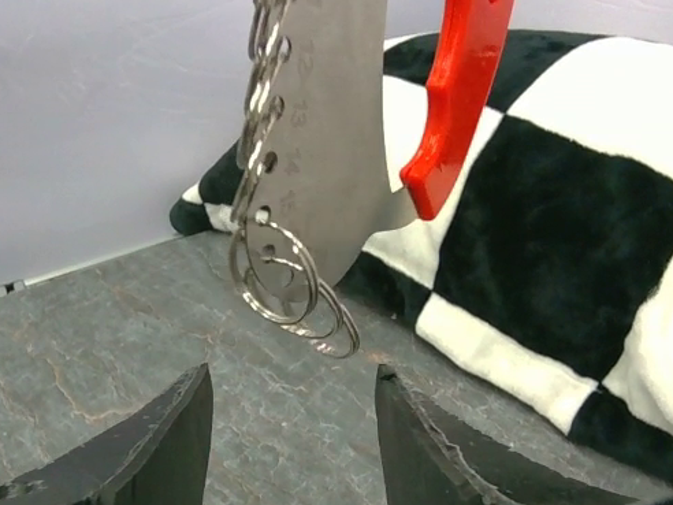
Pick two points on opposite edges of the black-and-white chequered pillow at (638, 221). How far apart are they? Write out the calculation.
Physical size: about 30.8 cm
Opposite edges: (598, 449), (669, 46)
Size in pixels = sqrt((669 - 598)^2 + (449 - 46)^2) = 409 px
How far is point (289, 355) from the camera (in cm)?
50.9
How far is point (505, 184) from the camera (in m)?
0.419
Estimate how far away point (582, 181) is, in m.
0.392
